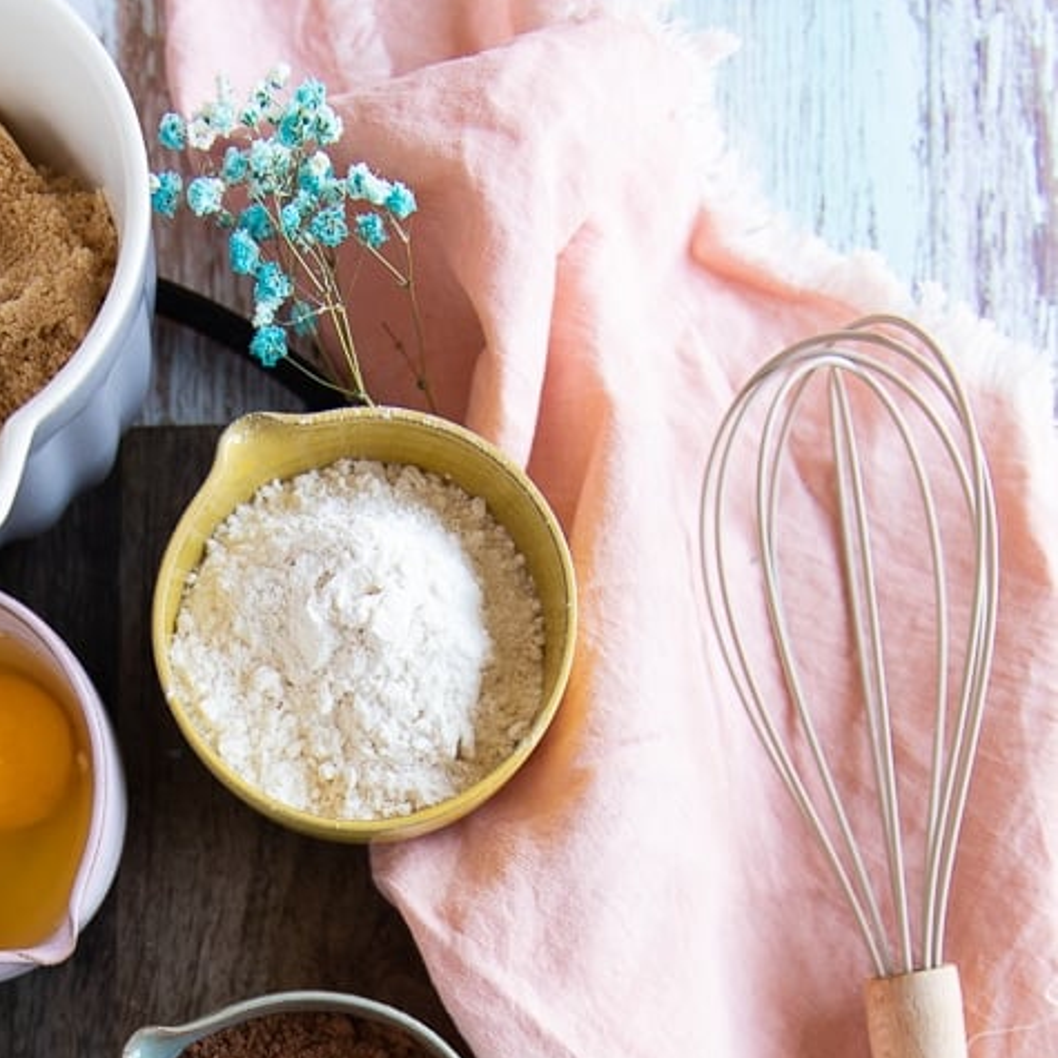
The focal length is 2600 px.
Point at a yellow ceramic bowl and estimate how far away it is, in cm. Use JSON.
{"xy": [390, 448], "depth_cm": 61.2}
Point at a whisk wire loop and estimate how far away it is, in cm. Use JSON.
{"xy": [956, 667], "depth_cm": 64.0}
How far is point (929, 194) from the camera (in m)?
0.681
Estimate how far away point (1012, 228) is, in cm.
67.9
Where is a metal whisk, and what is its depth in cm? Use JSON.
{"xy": [898, 753], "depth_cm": 63.8}
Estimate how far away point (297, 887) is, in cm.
62.4
